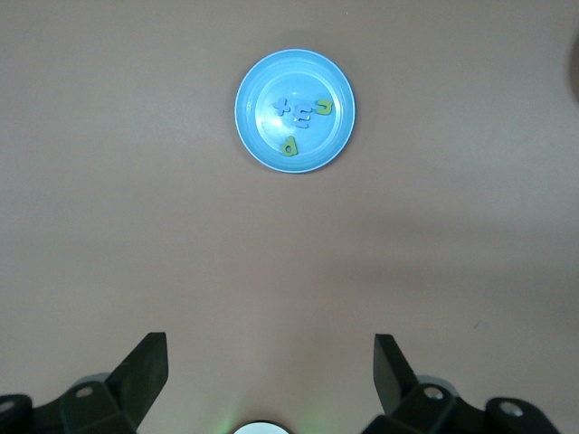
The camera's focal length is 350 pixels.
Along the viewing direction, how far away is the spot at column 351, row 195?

62.3 cm

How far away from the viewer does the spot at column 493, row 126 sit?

59.6 cm

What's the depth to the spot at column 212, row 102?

60.5 cm

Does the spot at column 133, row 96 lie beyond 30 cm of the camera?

Yes

